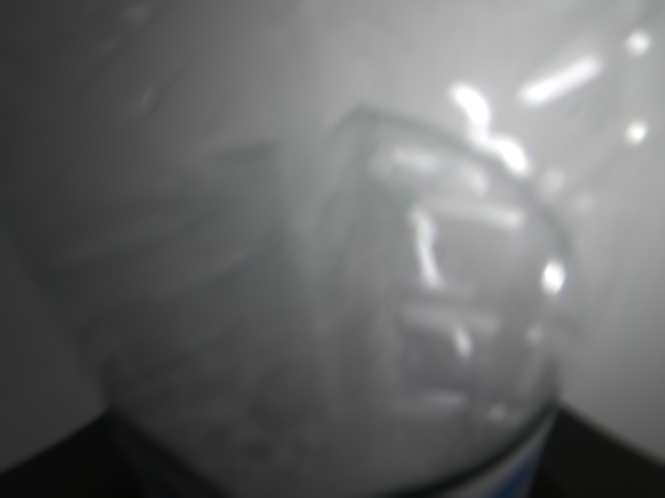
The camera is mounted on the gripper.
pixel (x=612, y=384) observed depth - 22.7 centimeters.
